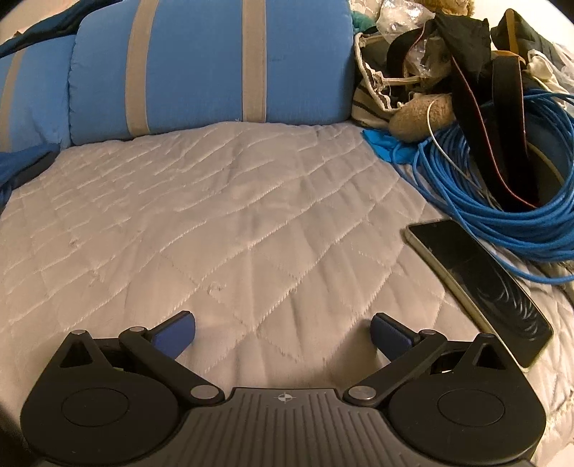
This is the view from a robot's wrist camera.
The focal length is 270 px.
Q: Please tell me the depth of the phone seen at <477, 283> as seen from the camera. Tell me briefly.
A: 157 millimetres or so.
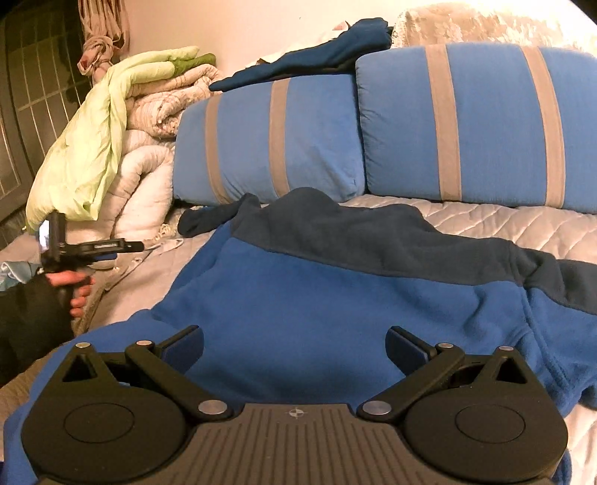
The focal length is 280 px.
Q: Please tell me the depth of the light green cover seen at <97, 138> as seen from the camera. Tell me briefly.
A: 509 millimetres or so.
